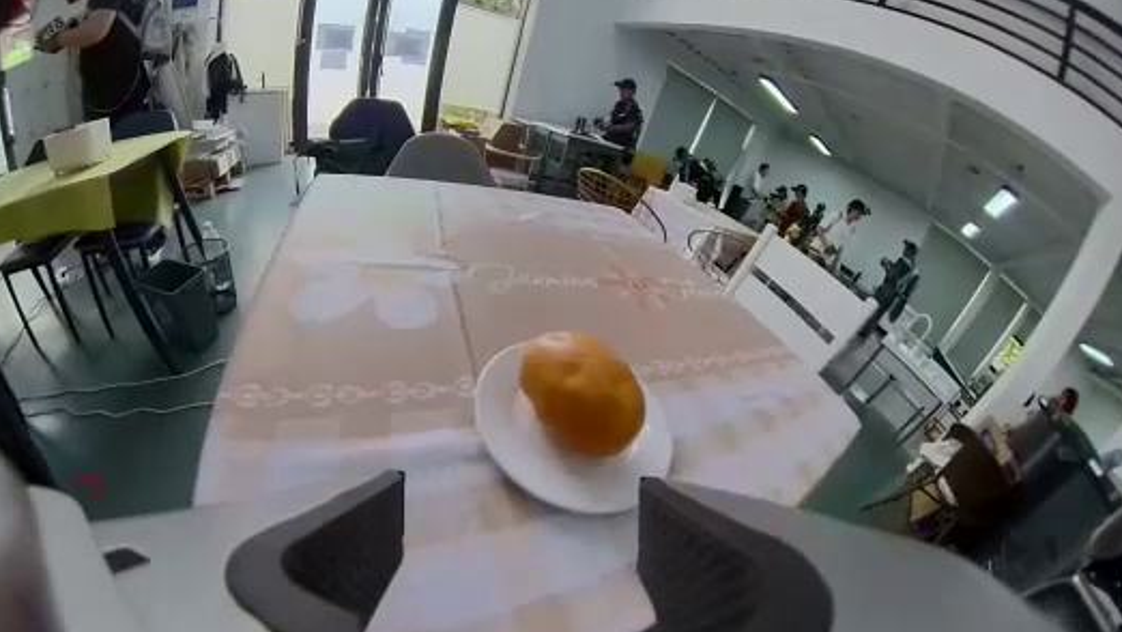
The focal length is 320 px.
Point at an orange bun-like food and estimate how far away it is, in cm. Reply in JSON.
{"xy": [583, 392], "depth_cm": 18.6}
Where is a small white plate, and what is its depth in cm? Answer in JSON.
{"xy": [512, 446], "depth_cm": 20.0}
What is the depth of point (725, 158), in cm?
496.6
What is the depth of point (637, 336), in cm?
34.9
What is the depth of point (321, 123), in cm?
307.9
